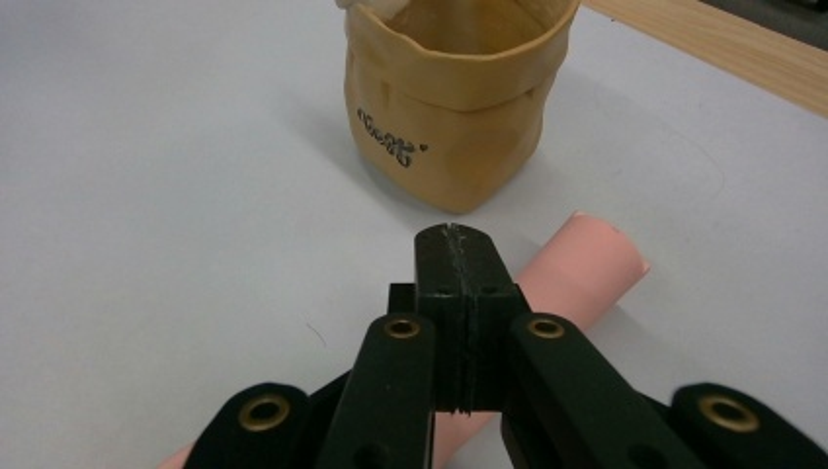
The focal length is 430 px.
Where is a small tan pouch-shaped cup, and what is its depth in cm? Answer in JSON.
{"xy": [452, 69], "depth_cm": 12.1}
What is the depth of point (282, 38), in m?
0.26
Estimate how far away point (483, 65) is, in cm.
12.0
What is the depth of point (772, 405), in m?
0.14
